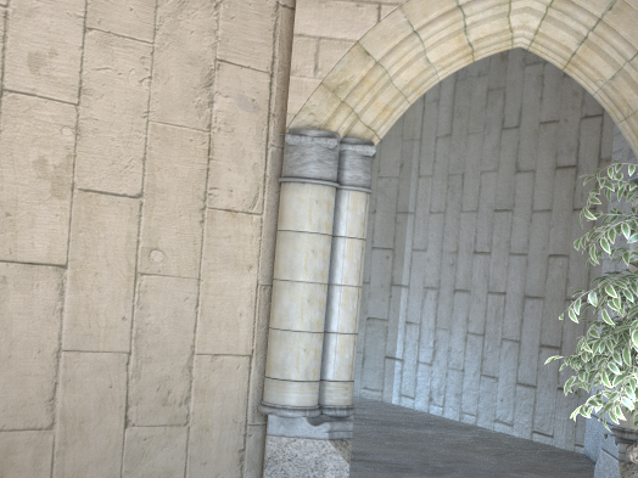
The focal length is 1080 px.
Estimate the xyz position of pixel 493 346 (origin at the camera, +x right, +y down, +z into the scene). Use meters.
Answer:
(1.41, 0.86, 8.61)

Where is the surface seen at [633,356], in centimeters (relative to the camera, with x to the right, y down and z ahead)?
(113, 42, 381)

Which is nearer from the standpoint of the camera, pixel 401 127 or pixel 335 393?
pixel 335 393

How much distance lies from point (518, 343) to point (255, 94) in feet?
13.0

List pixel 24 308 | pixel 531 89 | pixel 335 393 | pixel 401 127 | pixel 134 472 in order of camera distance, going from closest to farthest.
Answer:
pixel 24 308
pixel 134 472
pixel 335 393
pixel 531 89
pixel 401 127

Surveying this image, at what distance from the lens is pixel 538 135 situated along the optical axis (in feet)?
27.4

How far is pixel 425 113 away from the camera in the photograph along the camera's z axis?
992 cm

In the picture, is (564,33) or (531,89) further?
(531,89)

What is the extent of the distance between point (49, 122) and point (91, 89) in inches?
9.5

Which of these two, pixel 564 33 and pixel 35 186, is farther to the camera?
pixel 564 33

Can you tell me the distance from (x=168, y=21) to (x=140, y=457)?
1.94 meters

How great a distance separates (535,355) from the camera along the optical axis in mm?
8122

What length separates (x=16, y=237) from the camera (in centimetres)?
444

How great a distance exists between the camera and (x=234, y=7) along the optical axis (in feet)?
16.7

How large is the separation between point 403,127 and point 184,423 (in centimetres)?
573

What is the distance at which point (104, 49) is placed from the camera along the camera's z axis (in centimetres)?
468

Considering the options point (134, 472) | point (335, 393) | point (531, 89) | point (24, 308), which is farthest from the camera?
point (531, 89)

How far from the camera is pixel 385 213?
33.6 feet

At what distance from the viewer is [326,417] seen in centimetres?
513

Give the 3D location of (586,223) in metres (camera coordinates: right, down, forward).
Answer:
(1.94, -0.12, 7.75)

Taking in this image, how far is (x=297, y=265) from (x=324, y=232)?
0.66ft

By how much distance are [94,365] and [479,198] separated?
499cm

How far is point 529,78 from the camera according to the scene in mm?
8552
